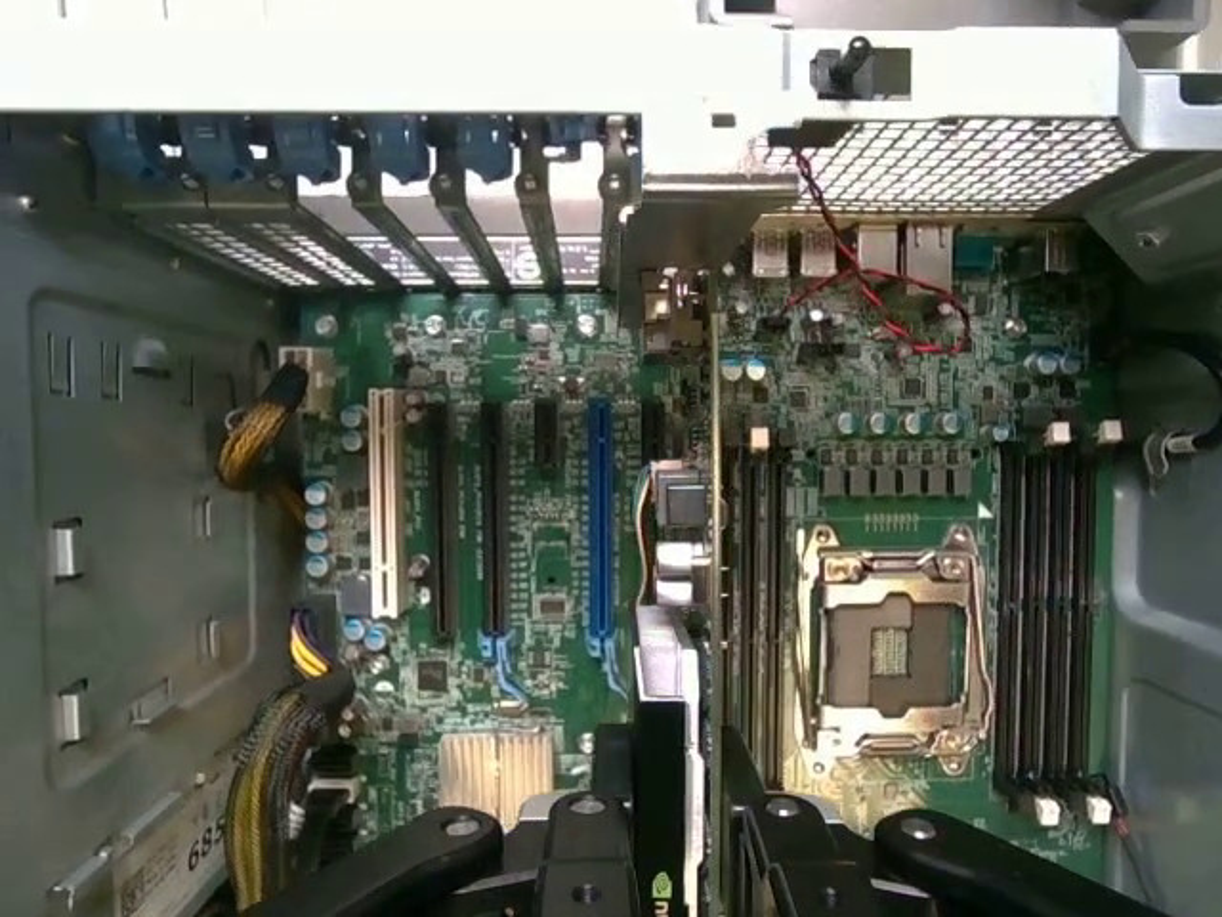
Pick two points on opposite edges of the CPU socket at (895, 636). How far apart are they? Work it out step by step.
Physical span ≈ 8.2 cm
Opposite edges: (895, 551), (895, 755)
Apparent span = 755 - 551 = 204 px
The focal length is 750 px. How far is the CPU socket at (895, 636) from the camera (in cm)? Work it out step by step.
Depth = focal length × physical span / apparent span = 750 × 8.2 / 204 = 30.1 cm
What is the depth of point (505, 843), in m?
0.104
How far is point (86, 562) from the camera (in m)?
0.179
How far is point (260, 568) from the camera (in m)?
0.269
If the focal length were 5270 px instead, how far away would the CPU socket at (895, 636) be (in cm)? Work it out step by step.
Depth = focal length × physical span / apparent span = 5270 × 8.2 / 204 = 211.8 cm
